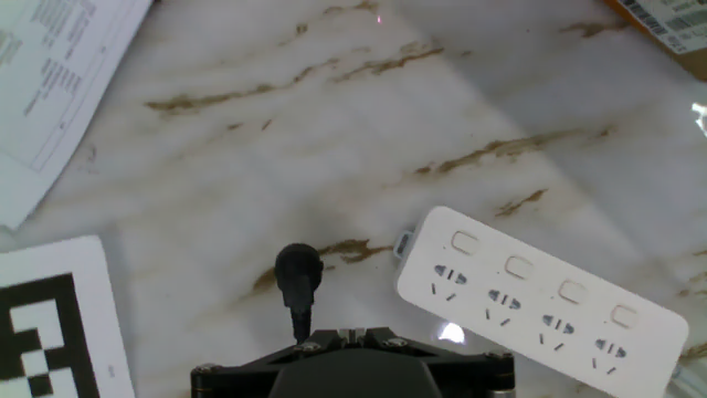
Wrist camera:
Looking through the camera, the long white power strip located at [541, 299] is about 35.6cm away.
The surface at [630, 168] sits 39.0cm from the camera.
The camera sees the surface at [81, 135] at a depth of 37.4cm.
